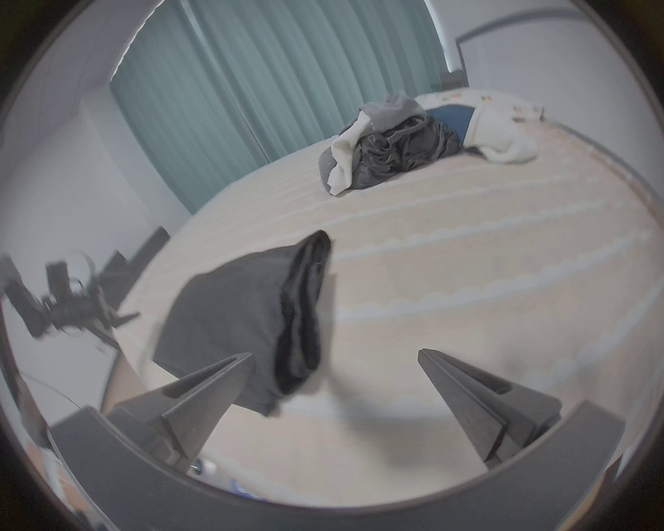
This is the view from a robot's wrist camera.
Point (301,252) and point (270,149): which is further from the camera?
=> point (270,149)
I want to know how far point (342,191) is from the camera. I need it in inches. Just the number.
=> 12.4
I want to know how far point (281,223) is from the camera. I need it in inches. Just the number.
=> 13.4
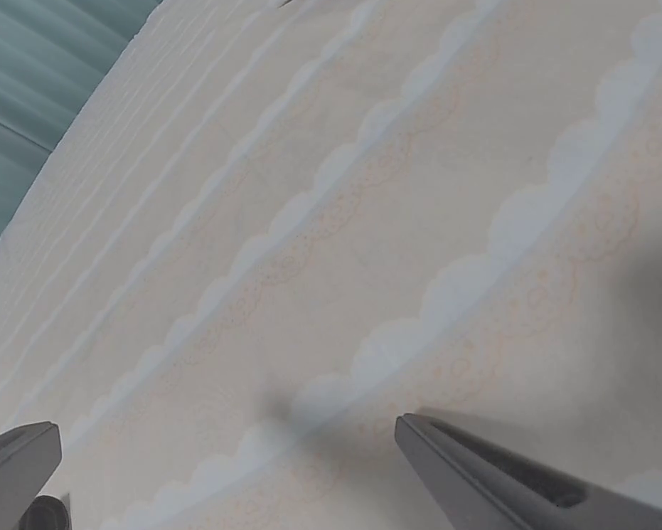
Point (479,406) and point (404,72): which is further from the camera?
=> point (404,72)
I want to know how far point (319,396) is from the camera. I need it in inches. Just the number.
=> 4.9
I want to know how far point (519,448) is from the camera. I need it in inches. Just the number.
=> 3.5
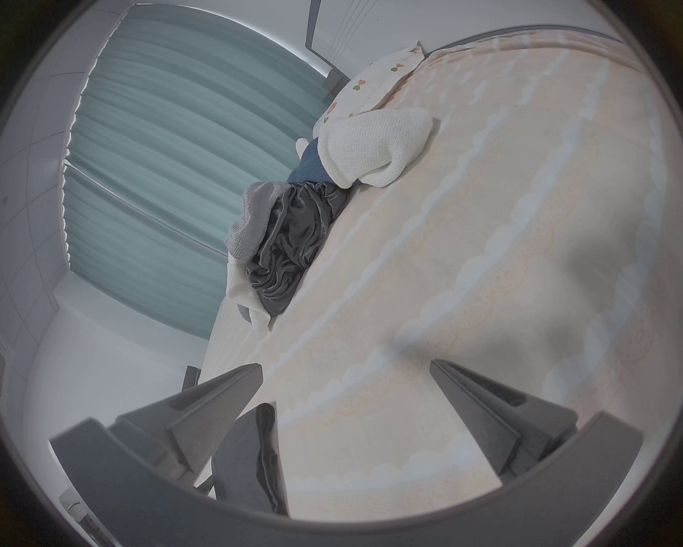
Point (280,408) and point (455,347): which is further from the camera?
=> point (280,408)
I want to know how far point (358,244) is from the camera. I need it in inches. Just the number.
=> 8.4
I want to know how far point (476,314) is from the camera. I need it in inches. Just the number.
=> 3.6
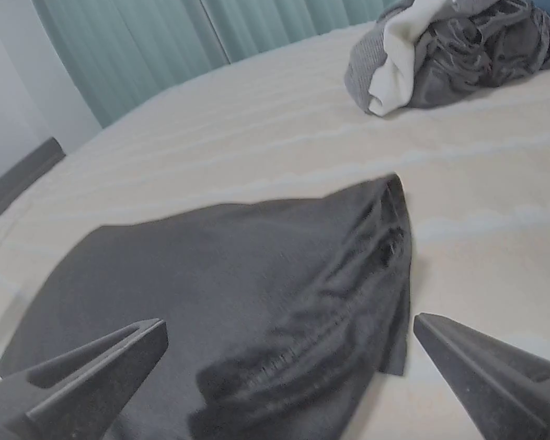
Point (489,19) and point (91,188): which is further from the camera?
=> point (91,188)
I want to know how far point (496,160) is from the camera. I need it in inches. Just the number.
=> 6.3
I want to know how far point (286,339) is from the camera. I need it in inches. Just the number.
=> 4.6
